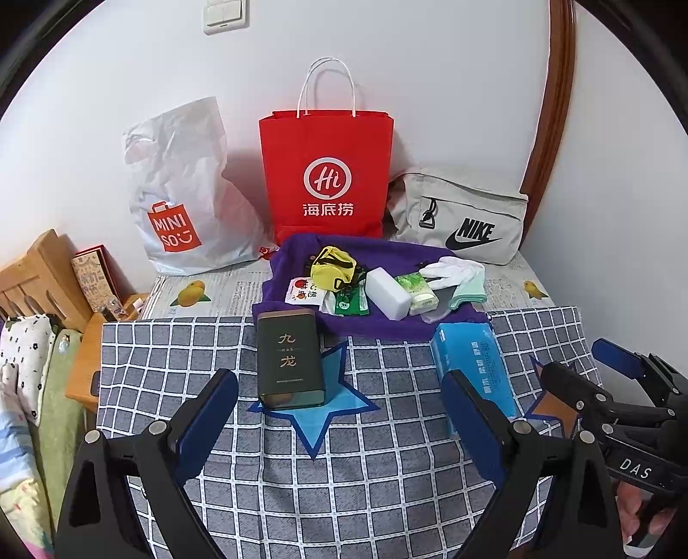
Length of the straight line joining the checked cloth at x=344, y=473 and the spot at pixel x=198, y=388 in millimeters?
233
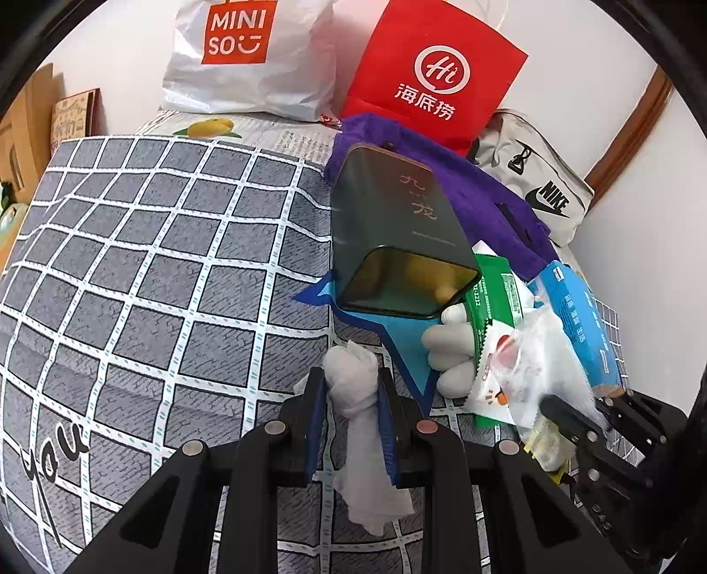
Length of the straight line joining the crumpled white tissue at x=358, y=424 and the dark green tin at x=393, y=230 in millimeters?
97
